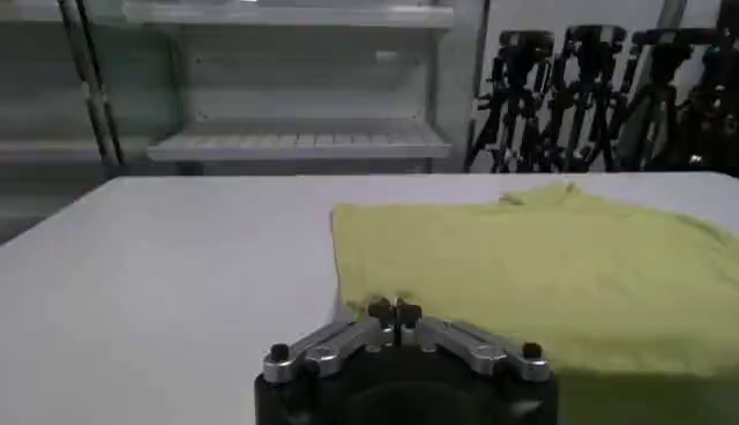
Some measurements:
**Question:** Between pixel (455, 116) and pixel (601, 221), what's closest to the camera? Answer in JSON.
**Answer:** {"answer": "pixel (601, 221)"}

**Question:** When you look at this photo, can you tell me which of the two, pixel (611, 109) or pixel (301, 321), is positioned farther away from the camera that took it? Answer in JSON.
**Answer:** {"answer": "pixel (611, 109)"}

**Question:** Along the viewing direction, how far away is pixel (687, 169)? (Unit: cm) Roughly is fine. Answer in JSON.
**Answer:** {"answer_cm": 125}

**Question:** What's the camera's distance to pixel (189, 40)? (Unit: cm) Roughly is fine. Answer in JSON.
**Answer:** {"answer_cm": 131}

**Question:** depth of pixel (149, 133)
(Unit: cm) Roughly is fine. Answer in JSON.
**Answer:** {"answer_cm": 114}

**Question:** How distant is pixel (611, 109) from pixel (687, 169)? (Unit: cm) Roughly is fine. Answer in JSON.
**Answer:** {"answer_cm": 36}

